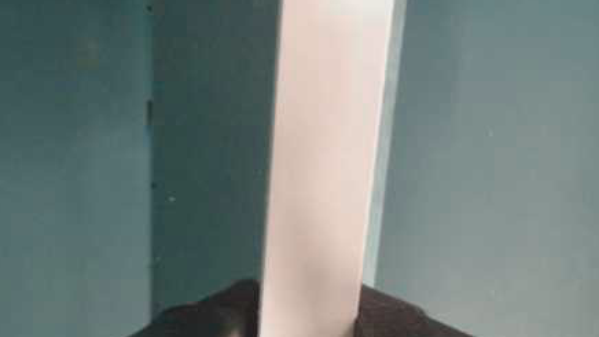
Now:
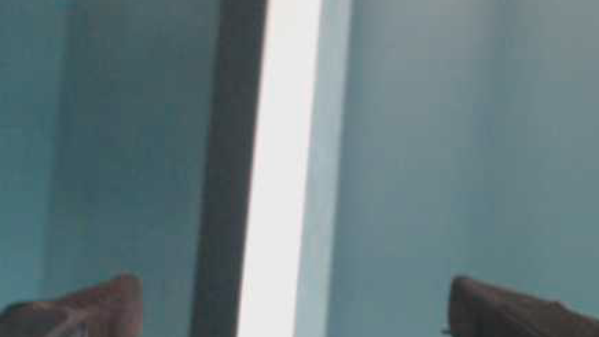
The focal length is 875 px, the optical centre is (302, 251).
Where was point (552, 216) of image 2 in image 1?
out of view
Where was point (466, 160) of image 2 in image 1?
out of view
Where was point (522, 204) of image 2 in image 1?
out of view
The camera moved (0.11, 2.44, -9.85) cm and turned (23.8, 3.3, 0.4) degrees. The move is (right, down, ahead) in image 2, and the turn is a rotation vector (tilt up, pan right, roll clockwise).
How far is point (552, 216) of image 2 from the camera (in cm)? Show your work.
Match in image 1: out of view, so can't triangulate
Depth by eye ≈ 27.7 cm
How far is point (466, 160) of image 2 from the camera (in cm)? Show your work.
Match in image 1: out of view, so can't triangulate
Depth by eye ≈ 27.6 cm
